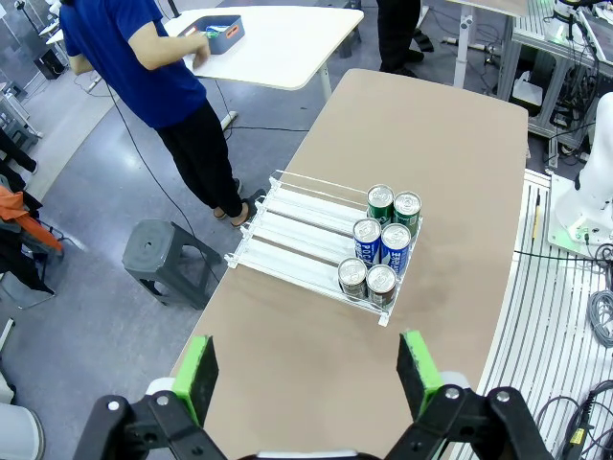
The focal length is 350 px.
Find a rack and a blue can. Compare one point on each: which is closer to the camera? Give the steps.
Rack: pixel (297, 240), depth ~ 77.6 cm
Blue can: pixel (367, 229), depth ~ 60.3 cm
Comparison: 60.3 < 77.6
Closer to the camera: blue can
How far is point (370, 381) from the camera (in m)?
0.61
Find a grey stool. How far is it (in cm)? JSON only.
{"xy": [154, 248], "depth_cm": 141.3}
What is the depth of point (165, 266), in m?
1.39
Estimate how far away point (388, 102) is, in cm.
94.0
